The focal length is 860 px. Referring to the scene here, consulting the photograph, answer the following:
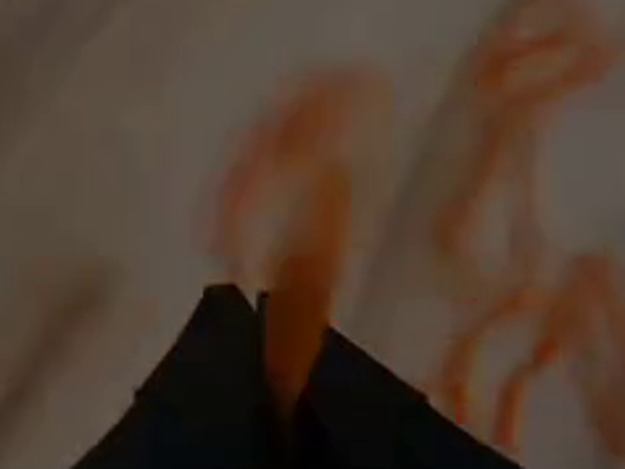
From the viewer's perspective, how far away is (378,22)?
29.6 cm

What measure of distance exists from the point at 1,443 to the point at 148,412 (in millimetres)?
139

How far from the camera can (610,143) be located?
1.220 ft

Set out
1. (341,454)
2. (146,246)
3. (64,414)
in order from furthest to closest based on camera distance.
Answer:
(146,246) → (64,414) → (341,454)

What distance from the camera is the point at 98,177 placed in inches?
8.65

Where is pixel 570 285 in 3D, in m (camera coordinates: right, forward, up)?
(0.095, 0.340, -0.019)

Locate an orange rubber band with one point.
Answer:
(294,301)

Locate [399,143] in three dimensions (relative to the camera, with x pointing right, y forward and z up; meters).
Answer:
(0.028, 0.293, 0.031)

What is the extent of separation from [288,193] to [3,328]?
0.097 m

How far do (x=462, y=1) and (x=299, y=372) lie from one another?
267 mm

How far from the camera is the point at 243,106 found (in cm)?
25.4

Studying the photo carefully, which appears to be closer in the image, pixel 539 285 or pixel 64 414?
pixel 64 414

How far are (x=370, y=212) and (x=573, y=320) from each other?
4.11 inches

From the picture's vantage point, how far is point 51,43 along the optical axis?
0.216 metres

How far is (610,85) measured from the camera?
14.93 inches

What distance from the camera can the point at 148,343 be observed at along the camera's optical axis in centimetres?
22.2

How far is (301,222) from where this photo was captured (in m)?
0.261

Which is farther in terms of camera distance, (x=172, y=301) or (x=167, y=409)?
(x=172, y=301)
